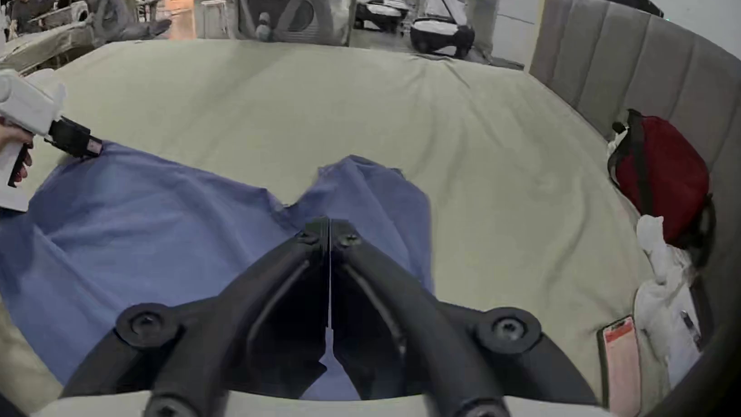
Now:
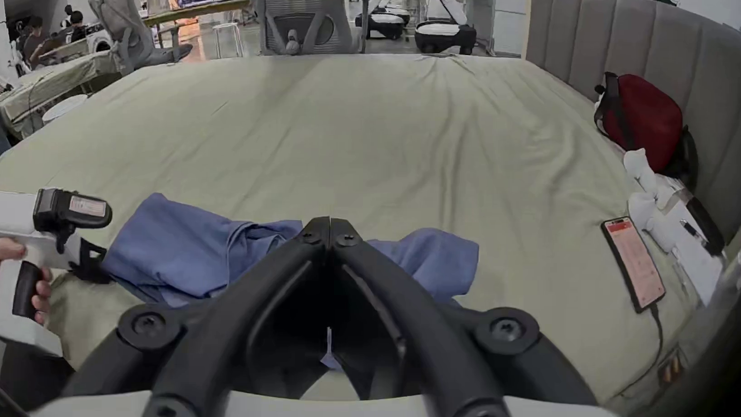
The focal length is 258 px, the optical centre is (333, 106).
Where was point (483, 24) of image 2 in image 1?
[482, 27]
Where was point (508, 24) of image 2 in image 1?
[510, 31]
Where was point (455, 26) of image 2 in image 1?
[454, 26]
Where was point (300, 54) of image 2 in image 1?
[271, 40]
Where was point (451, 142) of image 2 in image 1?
[424, 187]
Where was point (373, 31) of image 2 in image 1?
[367, 22]
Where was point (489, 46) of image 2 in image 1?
[487, 51]
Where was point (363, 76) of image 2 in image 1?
[333, 75]
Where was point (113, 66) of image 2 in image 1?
[89, 38]
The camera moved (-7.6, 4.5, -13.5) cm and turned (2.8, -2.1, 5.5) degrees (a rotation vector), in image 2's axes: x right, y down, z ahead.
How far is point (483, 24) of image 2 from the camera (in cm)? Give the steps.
Match in image 1: (482, 27)
Lens distortion: too large to triangulate
Depth ≈ 290.5 cm
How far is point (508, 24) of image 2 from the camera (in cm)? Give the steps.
Match in image 1: (510, 31)
Lens distortion: too large to triangulate
Depth ≈ 248.8 cm
